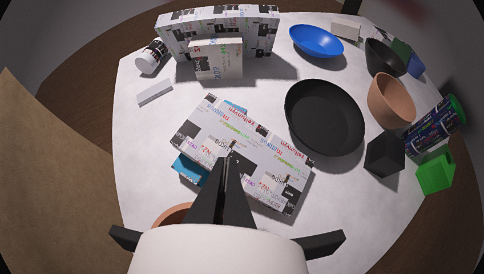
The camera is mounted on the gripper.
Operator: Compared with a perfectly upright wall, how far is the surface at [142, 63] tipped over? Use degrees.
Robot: 0°
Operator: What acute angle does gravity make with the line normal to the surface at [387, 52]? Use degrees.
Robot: 68°
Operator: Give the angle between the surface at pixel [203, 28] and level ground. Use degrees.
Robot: 71°
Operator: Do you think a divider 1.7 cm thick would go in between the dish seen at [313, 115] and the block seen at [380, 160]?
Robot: Yes
